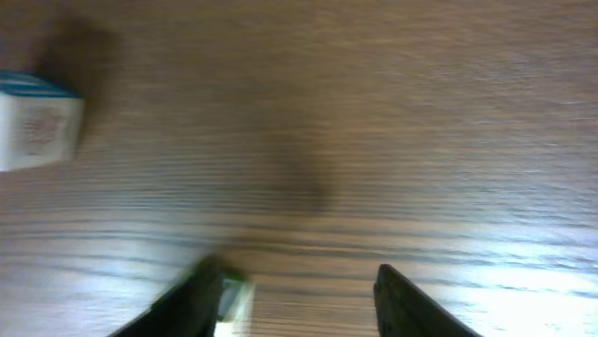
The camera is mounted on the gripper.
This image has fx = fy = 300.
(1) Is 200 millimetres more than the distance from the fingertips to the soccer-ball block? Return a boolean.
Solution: True
